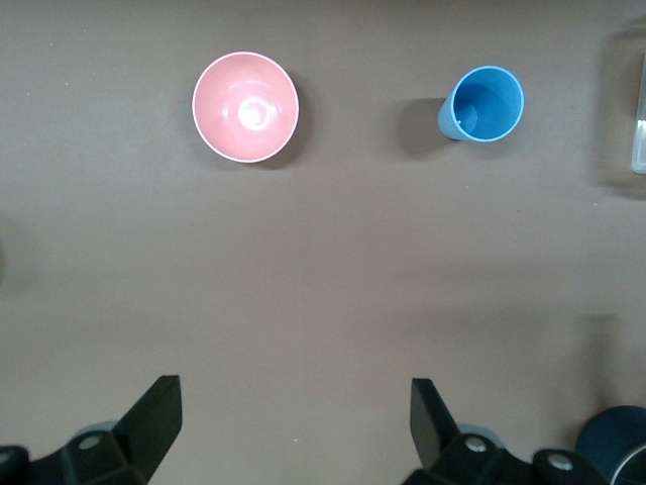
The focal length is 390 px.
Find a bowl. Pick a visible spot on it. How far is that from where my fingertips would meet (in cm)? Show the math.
Where the fingertips would meet: pixel (299, 386), depth ≈ 16.4 cm
Bowl: pixel (245, 98), depth ≈ 53.3 cm
Ahead = object depth − fingertip depth = 53.3 − 16.4 = 36.9 cm
Right of the fingertips ≈ -9.8 cm
Down from the fingertips ≈ -25.9 cm
Distance = √(ahead² + right² + down²) = √(36.9² + (-9.8)² + (-25.9)²) = 46.1 cm
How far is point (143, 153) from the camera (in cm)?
55.6
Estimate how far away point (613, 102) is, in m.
0.534
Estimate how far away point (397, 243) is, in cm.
56.8
